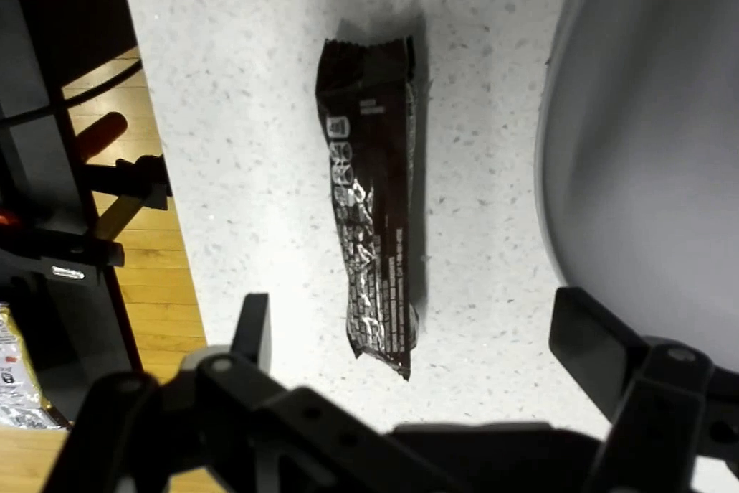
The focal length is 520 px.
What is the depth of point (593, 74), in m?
0.17
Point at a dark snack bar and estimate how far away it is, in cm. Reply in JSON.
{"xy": [363, 87], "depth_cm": 17.1}
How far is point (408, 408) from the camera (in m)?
0.28
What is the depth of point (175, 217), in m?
1.26
